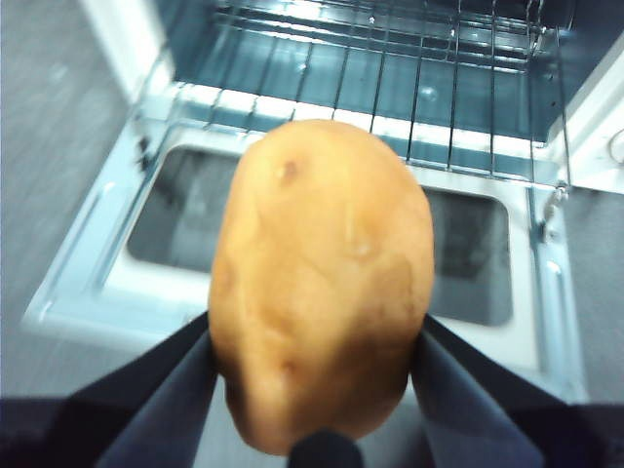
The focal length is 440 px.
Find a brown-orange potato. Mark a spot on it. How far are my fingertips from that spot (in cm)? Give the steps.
Where the fingertips would meet: at (323, 338), depth ≈ 12.3 cm
Brown-orange potato: at (322, 283), depth ≈ 8.8 cm
Forward = object depth - fingertip depth = 8.8 - 12.3 = -3.5 cm
Right of the fingertips ≈ 0.0 cm
Down from the fingertips ≈ -1.9 cm
Total distance = √(forward² + right² + down²) = √((-3.5)² + 0.0² + (-1.9)²) = 4.0 cm
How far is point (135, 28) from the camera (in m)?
0.255
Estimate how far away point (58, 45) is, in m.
0.385
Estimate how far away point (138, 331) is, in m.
0.275
